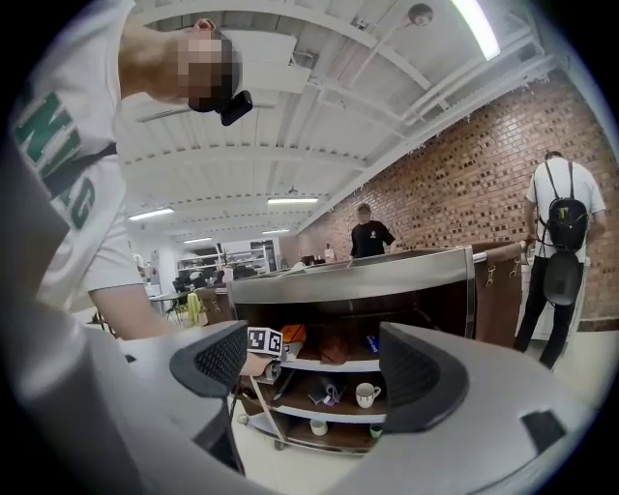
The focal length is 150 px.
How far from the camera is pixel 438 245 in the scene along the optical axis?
1619 millimetres

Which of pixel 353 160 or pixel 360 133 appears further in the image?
pixel 353 160

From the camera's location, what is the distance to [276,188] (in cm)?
333.7

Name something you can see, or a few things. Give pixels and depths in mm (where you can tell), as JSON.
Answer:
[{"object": "mug", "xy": [367, 393]}, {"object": "cart", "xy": [387, 280], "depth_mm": 316}]

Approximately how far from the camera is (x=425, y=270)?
288 mm

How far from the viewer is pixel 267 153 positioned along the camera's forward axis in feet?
6.394

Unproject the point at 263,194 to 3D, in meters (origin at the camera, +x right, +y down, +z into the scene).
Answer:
(-1.228, -1.365, 3.550)

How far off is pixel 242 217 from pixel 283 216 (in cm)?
135.0

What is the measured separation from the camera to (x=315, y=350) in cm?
48.3

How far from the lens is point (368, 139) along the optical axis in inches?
79.83

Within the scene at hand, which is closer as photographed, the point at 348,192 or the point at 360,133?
the point at 360,133

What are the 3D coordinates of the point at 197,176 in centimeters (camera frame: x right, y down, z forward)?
(-210.5, -132.5, 215.6)

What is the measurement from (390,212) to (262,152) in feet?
7.590

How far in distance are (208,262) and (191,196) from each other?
2298 mm

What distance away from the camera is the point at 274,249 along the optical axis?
4673mm

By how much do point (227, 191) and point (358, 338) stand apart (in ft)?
12.004

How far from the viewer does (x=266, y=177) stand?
2807 mm

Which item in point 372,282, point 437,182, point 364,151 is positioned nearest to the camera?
point 372,282
